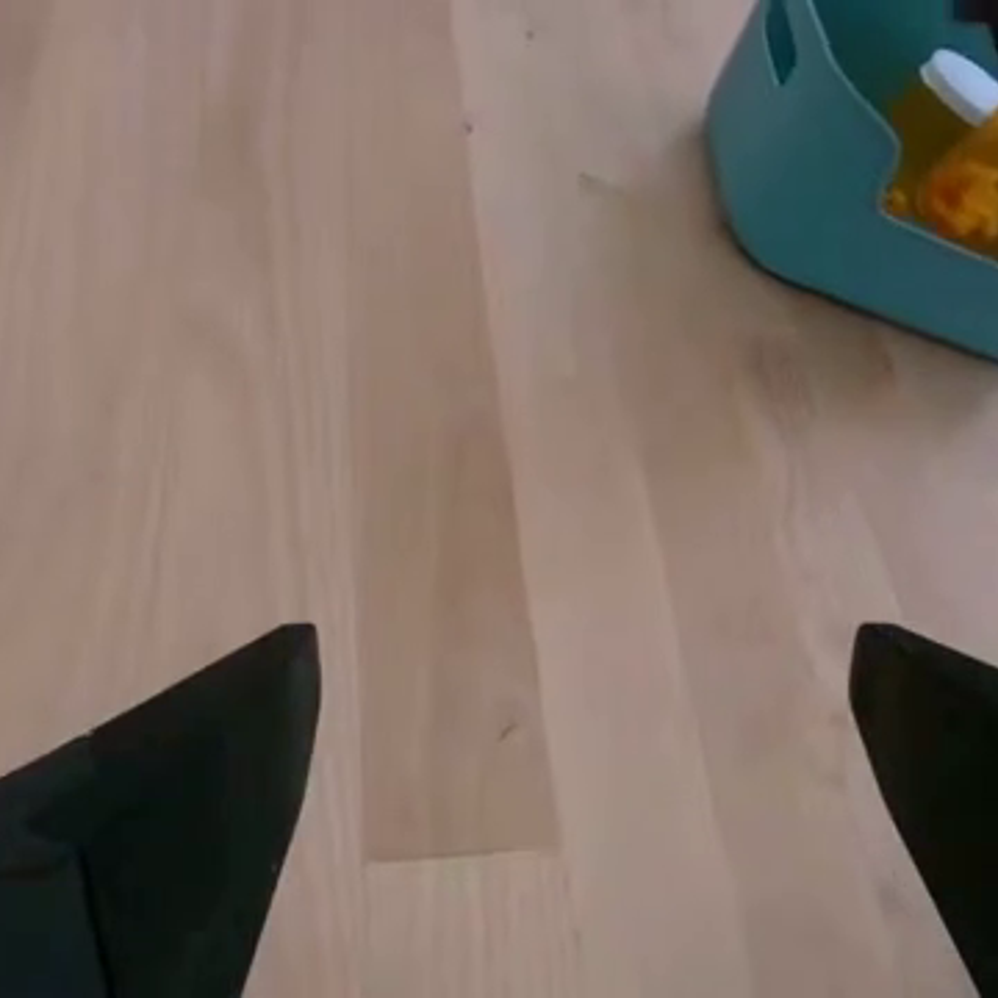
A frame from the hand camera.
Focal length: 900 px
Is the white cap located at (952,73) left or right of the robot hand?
right
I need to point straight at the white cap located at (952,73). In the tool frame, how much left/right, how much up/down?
right: 18.0 centimetres, then up: 9.3 centimetres
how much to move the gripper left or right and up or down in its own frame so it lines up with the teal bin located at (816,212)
right: 10.6 centimetres, then up: 4.0 centimetres
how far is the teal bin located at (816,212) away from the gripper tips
27.5 centimetres
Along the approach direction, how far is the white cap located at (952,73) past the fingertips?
32.1 centimetres
